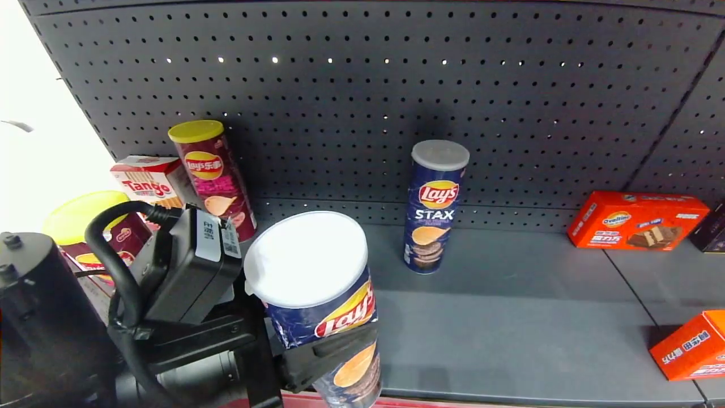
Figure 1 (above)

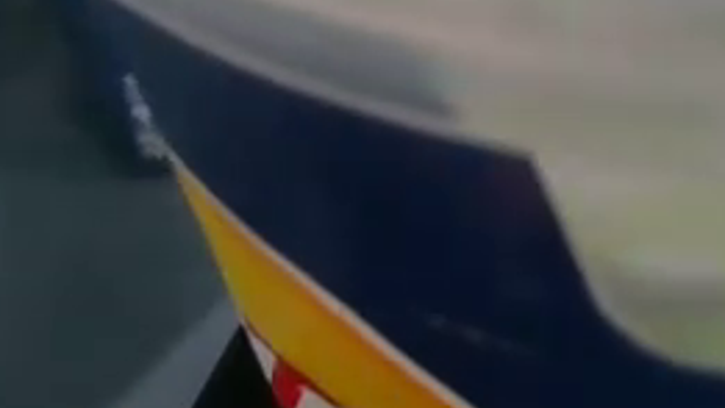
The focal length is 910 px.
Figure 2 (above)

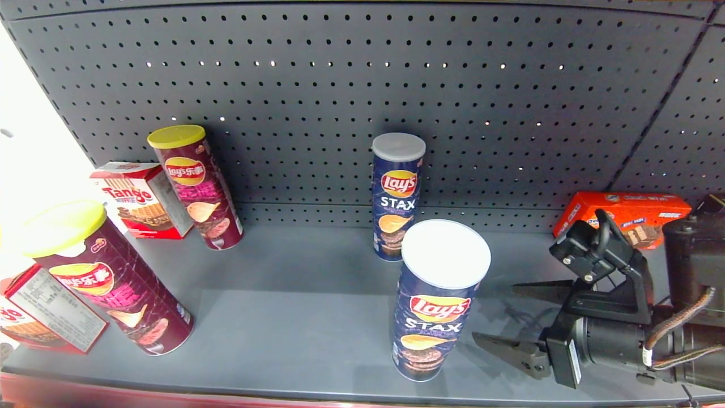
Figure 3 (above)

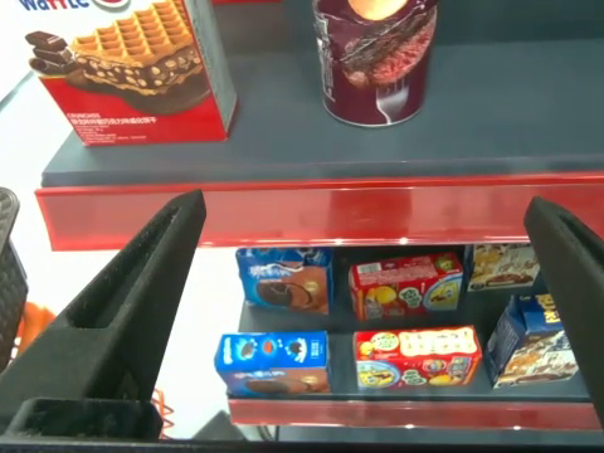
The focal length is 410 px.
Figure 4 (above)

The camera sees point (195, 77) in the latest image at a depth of 23.3 centimeters.
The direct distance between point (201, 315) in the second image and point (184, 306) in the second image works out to 0.7 centimeters.
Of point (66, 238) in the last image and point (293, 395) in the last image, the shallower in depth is point (66, 238) in the last image.
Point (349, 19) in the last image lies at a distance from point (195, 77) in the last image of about 8.9 centimeters.
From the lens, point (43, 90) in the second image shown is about 38.1 centimeters away.
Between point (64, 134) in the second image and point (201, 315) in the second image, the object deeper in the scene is point (64, 134) in the second image.
